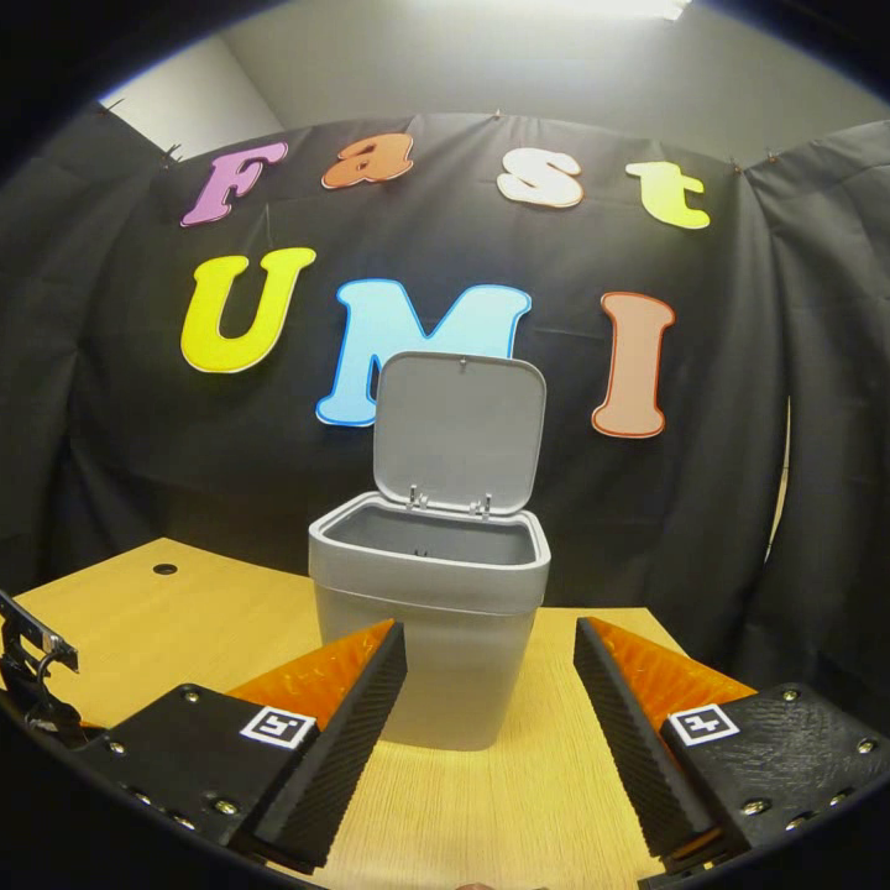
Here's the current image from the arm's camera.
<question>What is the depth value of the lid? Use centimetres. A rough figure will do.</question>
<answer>43</answer>
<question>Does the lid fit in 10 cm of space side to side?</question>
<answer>No.</answer>
